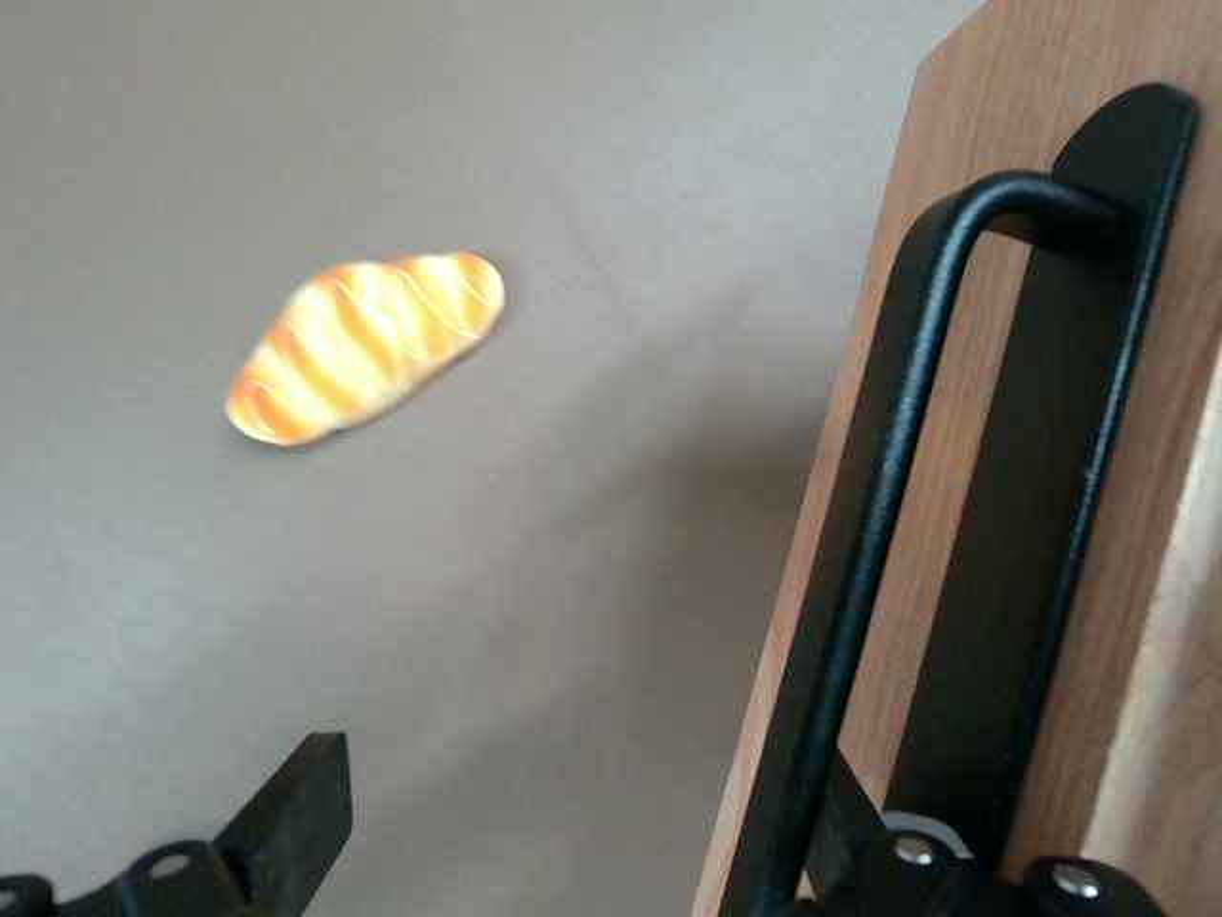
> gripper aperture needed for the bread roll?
6.3 centimeters.
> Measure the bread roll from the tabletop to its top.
3.5 centimeters.
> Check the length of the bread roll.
13.0 centimeters.
